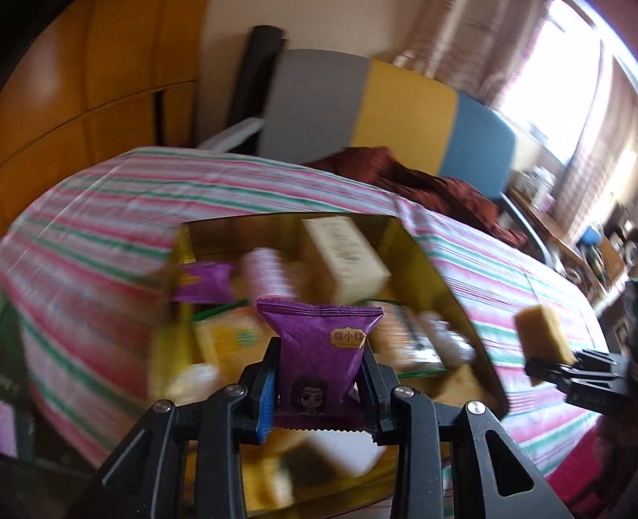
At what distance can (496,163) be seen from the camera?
0.788 m

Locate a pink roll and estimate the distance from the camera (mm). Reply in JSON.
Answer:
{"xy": [265, 272], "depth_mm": 230}

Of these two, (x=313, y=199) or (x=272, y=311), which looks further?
(x=313, y=199)

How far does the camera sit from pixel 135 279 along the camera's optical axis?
0.231 meters

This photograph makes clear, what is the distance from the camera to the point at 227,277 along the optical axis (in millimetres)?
234

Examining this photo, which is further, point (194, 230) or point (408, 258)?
point (408, 258)

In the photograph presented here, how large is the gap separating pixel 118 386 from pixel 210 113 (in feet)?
4.541

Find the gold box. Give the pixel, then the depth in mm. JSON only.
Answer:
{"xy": [439, 280], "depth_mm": 246}

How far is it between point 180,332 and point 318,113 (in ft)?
3.023

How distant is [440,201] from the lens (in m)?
0.552

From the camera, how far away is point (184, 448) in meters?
0.060

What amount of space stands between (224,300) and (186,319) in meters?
0.046

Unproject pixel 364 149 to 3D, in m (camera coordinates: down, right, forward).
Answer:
(-0.341, 0.122, 0.569)

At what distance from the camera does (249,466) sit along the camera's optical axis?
0.112 m

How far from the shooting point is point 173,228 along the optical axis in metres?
0.297

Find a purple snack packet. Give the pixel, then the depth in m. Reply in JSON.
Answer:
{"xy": [321, 359], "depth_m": 0.092}

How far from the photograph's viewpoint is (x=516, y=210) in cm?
78.8

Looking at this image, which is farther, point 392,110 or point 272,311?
point 392,110

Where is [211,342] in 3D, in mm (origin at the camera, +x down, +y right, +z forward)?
(52, -88, 187)

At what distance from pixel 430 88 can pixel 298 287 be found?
3.274 ft

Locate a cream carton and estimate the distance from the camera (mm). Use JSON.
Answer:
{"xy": [345, 258], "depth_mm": 238}
